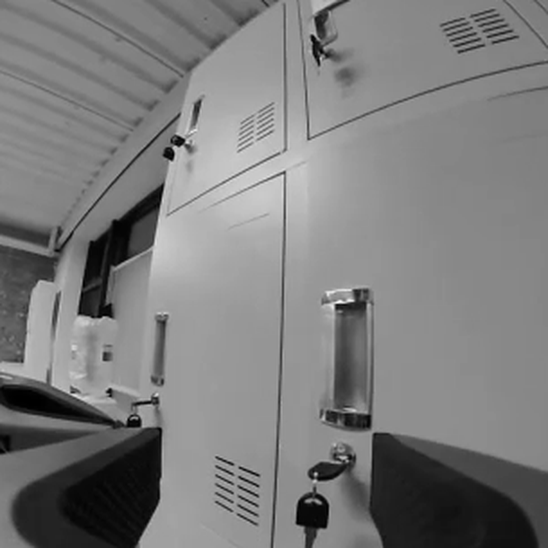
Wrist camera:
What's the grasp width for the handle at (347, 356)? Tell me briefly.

Looks like 1.6 in.

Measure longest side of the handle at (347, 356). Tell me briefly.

4.3 in.

